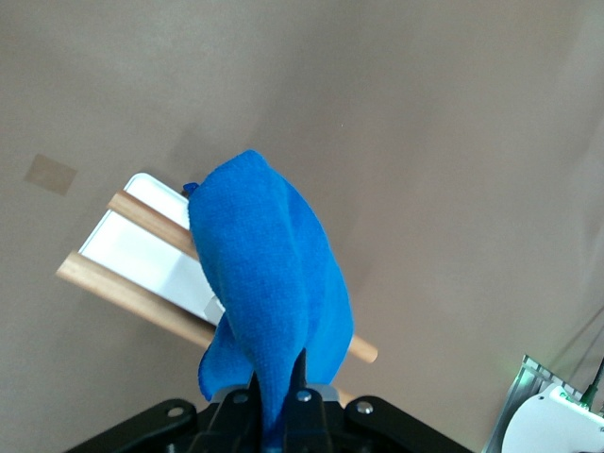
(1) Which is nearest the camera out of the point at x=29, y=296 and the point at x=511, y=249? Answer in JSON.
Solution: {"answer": "point at x=29, y=296"}
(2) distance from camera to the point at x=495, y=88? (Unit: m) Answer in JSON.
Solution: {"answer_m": 0.491}
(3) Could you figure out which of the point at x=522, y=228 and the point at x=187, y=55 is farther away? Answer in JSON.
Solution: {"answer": "point at x=522, y=228"}
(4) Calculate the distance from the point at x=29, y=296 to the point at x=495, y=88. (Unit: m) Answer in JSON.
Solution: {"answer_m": 0.575}
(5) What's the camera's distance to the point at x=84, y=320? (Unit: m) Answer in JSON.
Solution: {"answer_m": 0.308}
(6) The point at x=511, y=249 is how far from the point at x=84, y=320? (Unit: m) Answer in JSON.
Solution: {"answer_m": 0.536}
